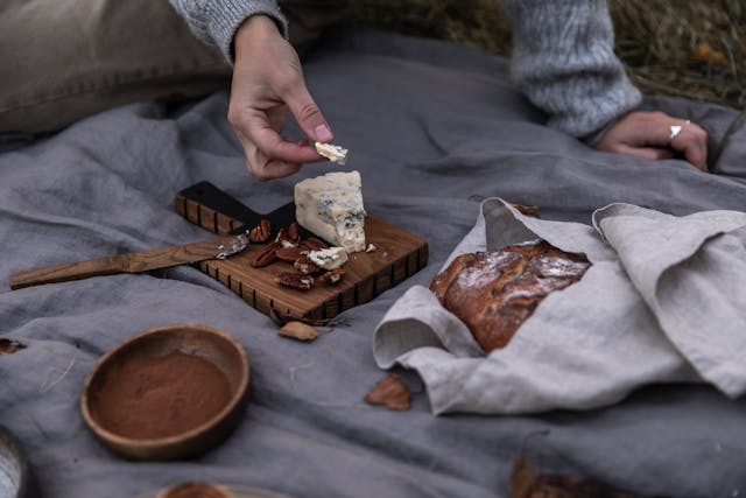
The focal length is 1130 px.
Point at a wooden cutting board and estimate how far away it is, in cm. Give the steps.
Position in the image: (322, 296)
Opposite edges: (177, 210), (420, 268)
Span in the image = √((420 - 177)² + (268 - 210)²) = 250 px
Real span ≈ 24.1 cm
Distance = focal length × real span / span in the image = 1130 × 24.1 / 250 = 108.9 cm
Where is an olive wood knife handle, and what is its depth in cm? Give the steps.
Position in the image: (129, 262)
Opposite edges: (11, 281), (244, 244)
Span in the image = √((244 - 11)² + (281 - 244)²) = 236 px
Real span ≈ 23.0 cm
Distance = focal length × real span / span in the image = 1130 × 23.0 / 236 = 110.1 cm
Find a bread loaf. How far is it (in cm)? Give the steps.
Position in the image: (505, 287)
Opposite edges: (447, 308), (584, 257)
Span in the image = √((584 - 447)² + (308 - 257)²) = 146 px
Real span ≈ 12.6 cm
Distance = focal length × real span / span in the image = 1130 × 12.6 / 146 = 97.5 cm
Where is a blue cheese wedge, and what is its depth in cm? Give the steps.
Position in the image: (332, 209)
Opposite edges: (311, 179), (363, 250)
Span in the image = √((363 - 311)² + (250 - 179)²) = 88 px
Real span ≈ 8.7 cm
Distance = focal length × real span / span in the image = 1130 × 8.7 / 88 = 111.7 cm
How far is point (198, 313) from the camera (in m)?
1.029
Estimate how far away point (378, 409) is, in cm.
92.3
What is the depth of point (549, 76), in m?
1.376
